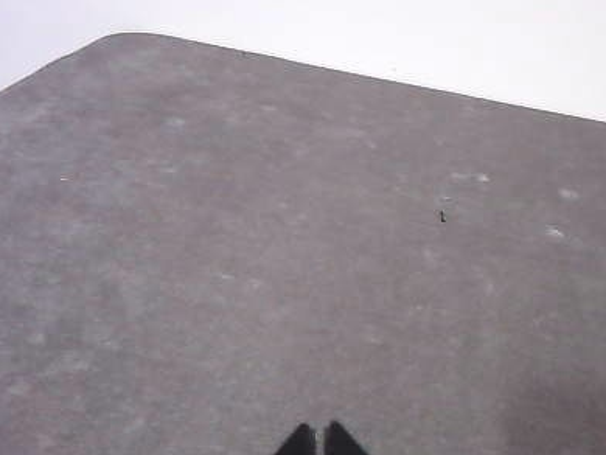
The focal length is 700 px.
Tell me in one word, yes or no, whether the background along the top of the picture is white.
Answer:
Yes
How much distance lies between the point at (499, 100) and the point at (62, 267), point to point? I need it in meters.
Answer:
0.507
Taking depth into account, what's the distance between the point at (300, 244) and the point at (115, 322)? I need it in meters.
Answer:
0.129
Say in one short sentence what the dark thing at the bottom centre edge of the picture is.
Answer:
It is the tips of the gripper.
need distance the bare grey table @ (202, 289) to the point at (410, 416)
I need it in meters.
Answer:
0.130
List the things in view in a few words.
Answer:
Grey surface, white background, dark gripper tips
